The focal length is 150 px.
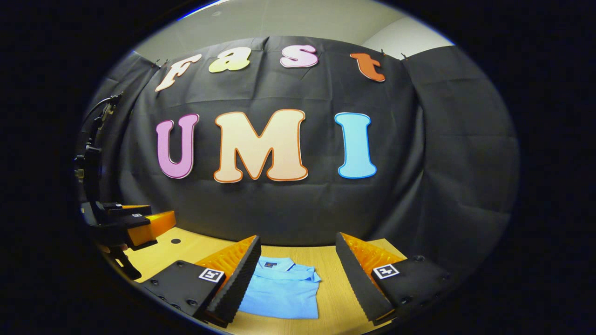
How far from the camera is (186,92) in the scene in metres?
0.430

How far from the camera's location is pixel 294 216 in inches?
22.05

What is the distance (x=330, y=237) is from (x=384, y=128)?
61.8 cm

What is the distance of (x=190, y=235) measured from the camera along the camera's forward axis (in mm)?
533

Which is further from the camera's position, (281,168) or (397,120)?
(397,120)

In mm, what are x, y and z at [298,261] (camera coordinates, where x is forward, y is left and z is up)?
(465, 0, -388)

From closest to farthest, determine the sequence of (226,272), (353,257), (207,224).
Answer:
(226,272)
(353,257)
(207,224)

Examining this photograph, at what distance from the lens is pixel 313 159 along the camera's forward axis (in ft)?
1.820

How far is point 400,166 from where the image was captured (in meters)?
0.593

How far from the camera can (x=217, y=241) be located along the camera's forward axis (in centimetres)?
53.9

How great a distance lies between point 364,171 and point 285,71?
2.016 ft

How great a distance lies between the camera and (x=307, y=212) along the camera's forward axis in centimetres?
56.2

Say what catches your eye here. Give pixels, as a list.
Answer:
- wooden table (335,298)

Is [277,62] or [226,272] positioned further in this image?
[277,62]

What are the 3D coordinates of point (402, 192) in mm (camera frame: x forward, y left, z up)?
(606, -523, -123)

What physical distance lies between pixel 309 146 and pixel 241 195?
0.337 m

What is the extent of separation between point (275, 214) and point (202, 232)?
398 mm

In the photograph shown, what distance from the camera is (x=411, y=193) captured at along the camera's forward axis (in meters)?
0.611
